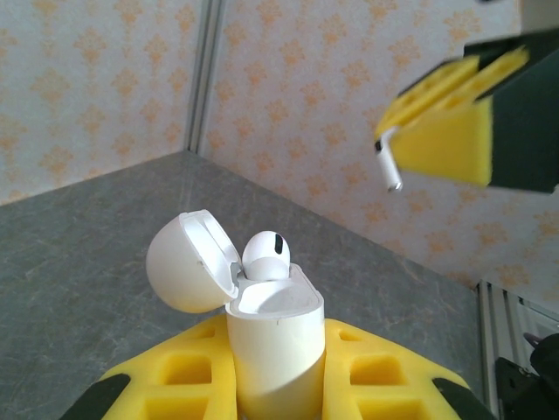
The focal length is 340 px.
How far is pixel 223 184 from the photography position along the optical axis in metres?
0.74

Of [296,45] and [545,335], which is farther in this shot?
[296,45]

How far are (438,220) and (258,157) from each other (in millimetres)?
419

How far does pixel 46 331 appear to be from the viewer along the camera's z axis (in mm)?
363

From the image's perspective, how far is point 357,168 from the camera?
0.72 m

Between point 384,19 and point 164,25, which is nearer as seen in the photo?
point 384,19

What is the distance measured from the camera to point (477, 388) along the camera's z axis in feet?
1.47

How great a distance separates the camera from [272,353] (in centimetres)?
6.5

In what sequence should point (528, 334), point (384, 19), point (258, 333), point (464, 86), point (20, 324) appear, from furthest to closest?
point (384, 19) > point (528, 334) > point (20, 324) > point (464, 86) > point (258, 333)

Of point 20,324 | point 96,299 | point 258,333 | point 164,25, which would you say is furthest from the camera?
point 164,25

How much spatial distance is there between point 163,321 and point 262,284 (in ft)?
1.23

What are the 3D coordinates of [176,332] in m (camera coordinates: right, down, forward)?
(-0.116, 0.143, 0.404)

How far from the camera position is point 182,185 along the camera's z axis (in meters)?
0.69

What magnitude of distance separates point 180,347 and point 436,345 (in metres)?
0.52

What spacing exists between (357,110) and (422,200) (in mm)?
221

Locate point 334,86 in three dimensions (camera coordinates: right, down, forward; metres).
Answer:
(0.118, -0.249, 0.687)

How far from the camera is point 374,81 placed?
0.65 meters

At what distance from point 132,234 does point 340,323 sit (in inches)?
19.96

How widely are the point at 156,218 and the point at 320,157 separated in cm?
36.8

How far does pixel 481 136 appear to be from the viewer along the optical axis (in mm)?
128

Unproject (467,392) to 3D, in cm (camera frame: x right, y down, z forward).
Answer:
(3.3, 3.1, 5.7)

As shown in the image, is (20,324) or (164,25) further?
(164,25)

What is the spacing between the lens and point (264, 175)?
0.83 metres
